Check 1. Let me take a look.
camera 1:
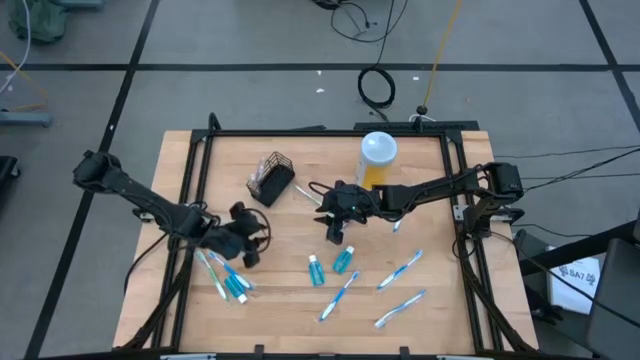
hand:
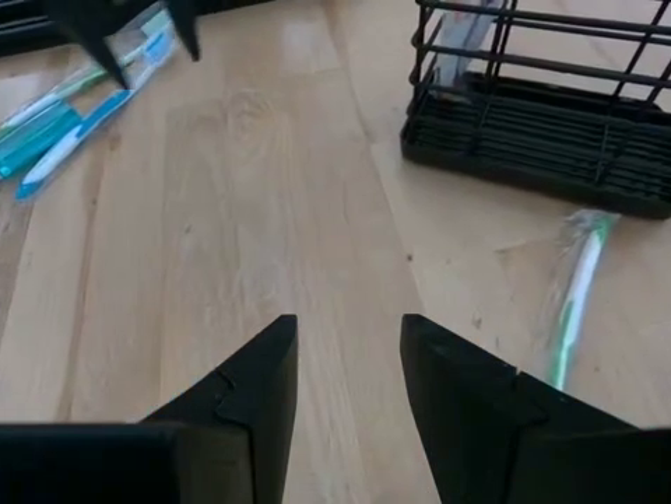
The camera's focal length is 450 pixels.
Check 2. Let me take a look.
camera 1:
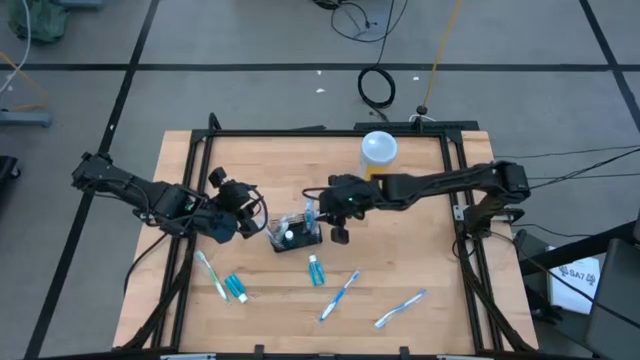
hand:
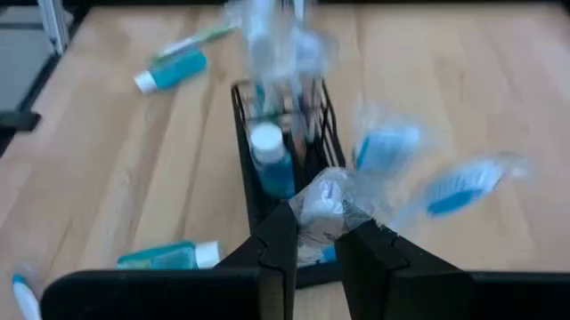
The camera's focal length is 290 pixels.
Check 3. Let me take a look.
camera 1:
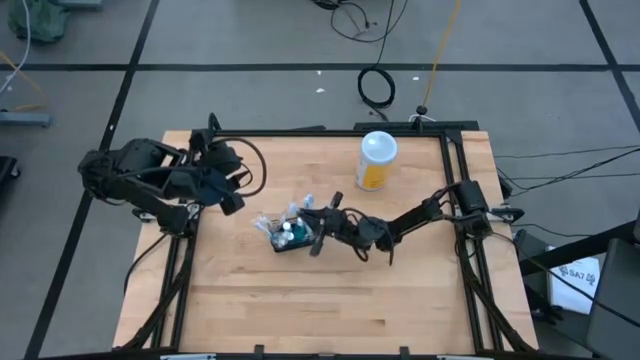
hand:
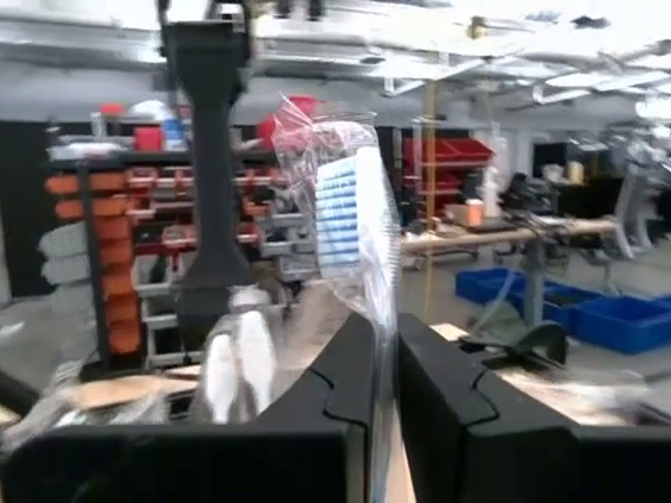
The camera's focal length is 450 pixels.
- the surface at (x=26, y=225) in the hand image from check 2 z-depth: 11.3 inches
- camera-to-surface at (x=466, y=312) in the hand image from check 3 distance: 114.4 inches
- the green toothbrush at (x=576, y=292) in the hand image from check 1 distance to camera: 9.1 inches
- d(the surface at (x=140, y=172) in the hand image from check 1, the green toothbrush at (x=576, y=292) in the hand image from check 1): 10.9 inches
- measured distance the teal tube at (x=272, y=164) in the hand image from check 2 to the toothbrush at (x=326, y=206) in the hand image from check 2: 5.2 inches
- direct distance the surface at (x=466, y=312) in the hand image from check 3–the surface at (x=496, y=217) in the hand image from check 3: 31.0 inches
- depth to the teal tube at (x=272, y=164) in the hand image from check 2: 8.5 inches
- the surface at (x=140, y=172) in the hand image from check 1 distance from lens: 12.0 inches
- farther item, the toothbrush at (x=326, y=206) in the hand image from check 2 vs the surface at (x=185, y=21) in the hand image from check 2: the surface at (x=185, y=21) in the hand image from check 2
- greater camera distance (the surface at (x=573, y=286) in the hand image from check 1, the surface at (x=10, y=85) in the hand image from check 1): the surface at (x=10, y=85) in the hand image from check 1
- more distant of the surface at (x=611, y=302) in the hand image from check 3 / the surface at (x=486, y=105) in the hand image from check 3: the surface at (x=486, y=105) in the hand image from check 3
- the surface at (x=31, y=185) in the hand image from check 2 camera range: 12.1 inches
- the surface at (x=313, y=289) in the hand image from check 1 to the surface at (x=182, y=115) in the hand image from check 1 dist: 7.3 inches
